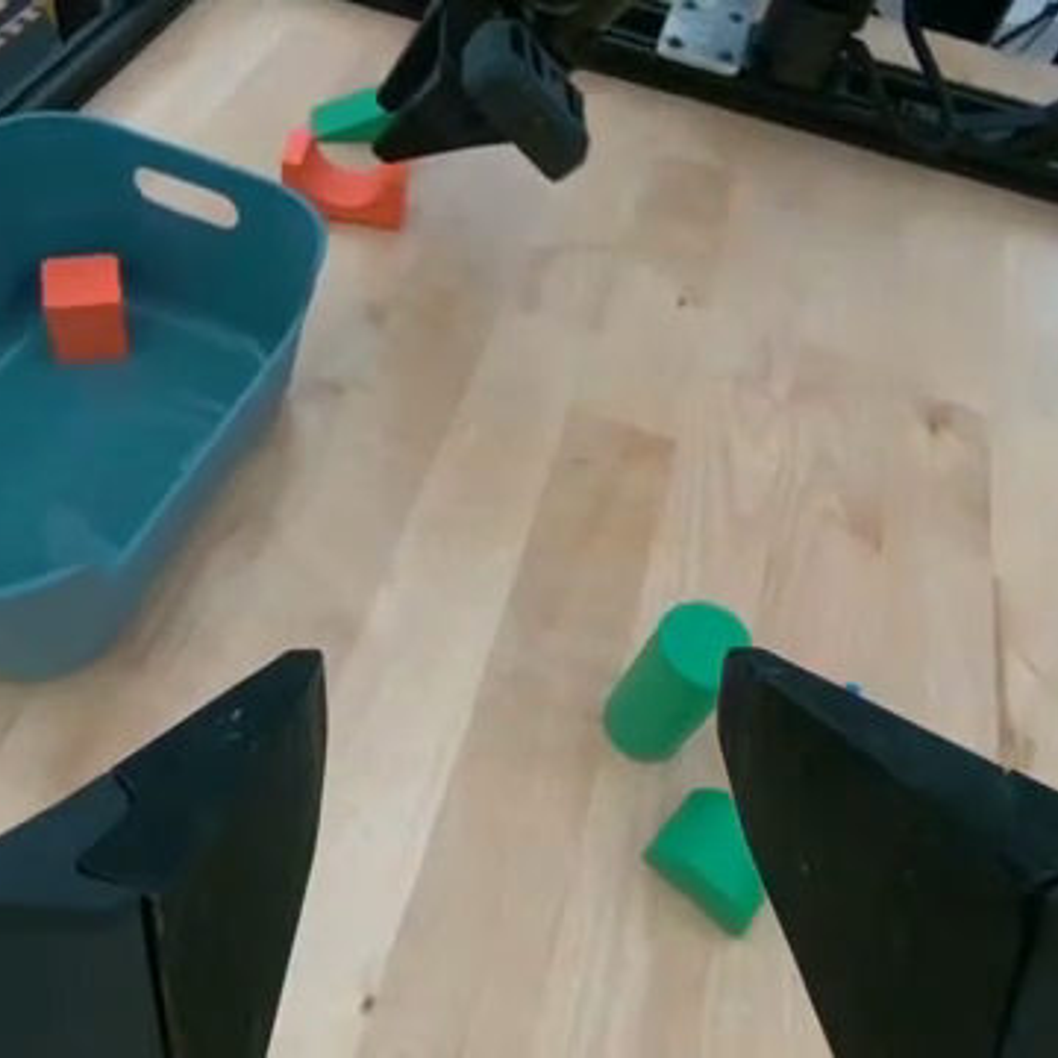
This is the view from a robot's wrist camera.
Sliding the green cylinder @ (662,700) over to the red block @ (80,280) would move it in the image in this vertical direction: up.
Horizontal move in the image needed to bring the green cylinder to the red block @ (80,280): left.
